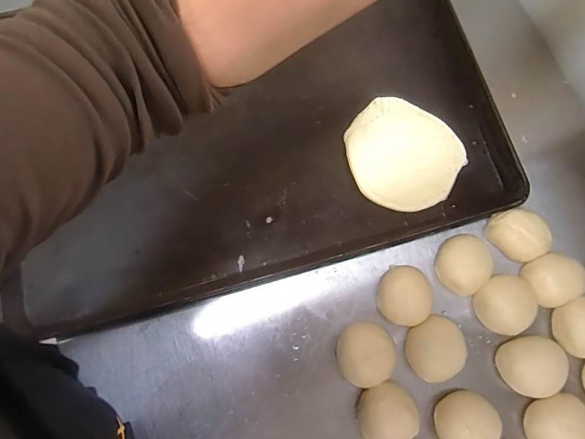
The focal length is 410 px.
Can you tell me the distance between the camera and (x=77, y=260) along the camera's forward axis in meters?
0.471

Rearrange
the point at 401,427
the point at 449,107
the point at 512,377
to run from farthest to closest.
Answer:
the point at 449,107 > the point at 512,377 > the point at 401,427

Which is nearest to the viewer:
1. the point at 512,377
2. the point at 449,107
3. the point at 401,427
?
the point at 401,427

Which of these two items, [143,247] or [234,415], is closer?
[234,415]

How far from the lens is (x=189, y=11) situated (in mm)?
217

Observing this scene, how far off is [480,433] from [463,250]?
0.183 m

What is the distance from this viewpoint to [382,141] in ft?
1.687

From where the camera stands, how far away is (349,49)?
1.781 feet

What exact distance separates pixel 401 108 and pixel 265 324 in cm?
31.4

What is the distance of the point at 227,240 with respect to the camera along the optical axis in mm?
482

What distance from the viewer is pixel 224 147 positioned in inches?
19.95

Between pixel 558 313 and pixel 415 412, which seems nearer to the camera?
pixel 415 412

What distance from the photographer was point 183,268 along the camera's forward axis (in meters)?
0.473

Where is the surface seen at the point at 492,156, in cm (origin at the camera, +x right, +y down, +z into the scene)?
(24.8, -7.8, 51.3)

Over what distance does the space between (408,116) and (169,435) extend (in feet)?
1.497

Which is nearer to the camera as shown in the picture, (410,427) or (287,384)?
(410,427)

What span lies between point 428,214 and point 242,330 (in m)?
0.258

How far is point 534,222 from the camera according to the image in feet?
1.519

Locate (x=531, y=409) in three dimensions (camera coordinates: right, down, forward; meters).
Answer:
(0.252, 0.201, 0.437)

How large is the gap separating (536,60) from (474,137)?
0.615 feet

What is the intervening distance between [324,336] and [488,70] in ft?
1.593

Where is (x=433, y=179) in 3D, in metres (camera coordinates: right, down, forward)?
(0.171, -0.048, 0.501)

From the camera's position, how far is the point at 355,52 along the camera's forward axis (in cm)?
54.4
